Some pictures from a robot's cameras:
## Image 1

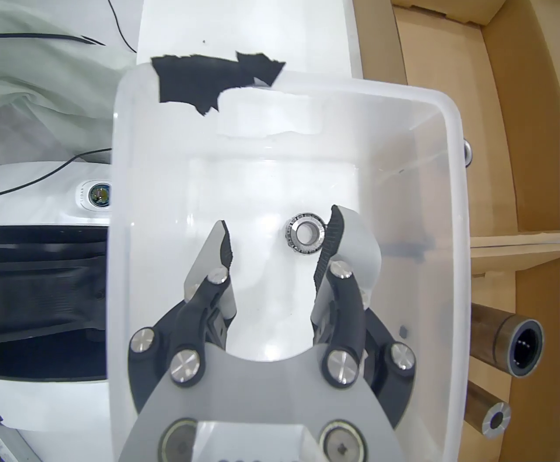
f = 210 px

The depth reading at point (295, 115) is 14.0 centimeters.
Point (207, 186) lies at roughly 19.8 centimeters from the camera.
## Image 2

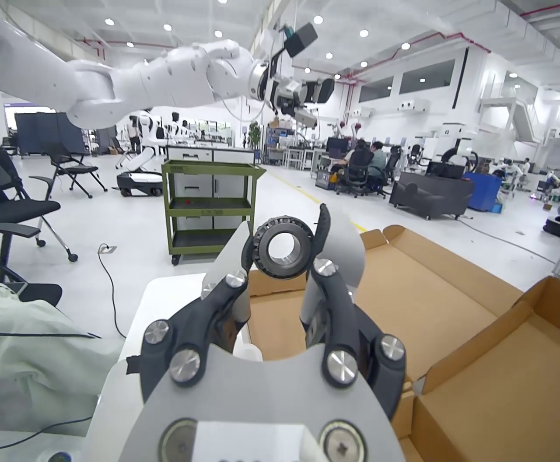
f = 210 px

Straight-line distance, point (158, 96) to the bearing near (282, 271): 50.6 centimeters.
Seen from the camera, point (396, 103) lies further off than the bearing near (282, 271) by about 578.6 centimeters.
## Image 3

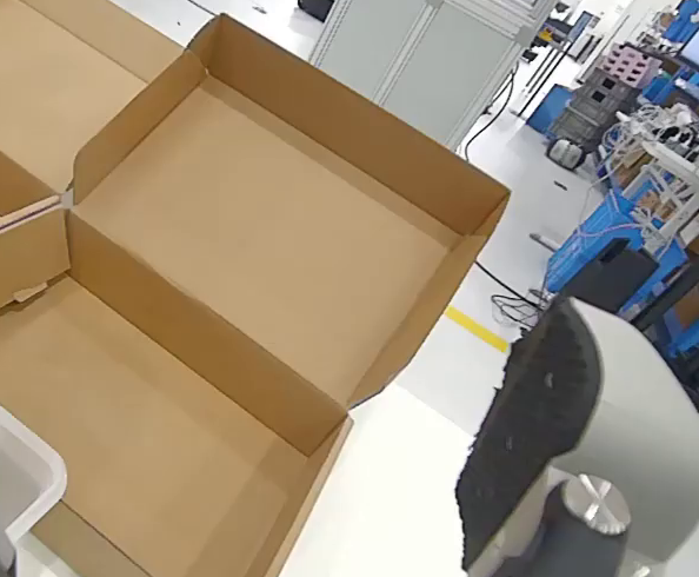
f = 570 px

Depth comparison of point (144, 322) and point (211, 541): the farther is point (144, 322).
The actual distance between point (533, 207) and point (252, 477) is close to 375.3 centimeters.
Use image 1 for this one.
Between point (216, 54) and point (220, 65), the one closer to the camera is point (220, 65).
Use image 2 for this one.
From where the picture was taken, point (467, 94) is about 433.7 centimeters away.
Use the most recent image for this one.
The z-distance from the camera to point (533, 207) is 393.2 centimeters.
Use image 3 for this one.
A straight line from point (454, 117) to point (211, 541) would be 314.2 centimeters long.
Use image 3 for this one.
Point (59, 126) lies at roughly 53.2 centimeters from the camera.
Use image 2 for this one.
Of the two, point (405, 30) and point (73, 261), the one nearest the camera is point (73, 261).
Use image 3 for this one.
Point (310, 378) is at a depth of 47.5 centimeters.
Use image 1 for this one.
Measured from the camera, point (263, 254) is 19.9 centimeters away.
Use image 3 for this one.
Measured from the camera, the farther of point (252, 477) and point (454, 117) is point (454, 117).
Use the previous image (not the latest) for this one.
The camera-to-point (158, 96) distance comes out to 44.0 centimeters.
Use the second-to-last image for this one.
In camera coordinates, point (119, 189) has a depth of 334.3 centimeters.
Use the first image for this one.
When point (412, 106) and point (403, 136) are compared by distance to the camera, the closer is point (412, 106).
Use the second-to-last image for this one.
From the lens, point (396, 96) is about 587.4 centimeters away.
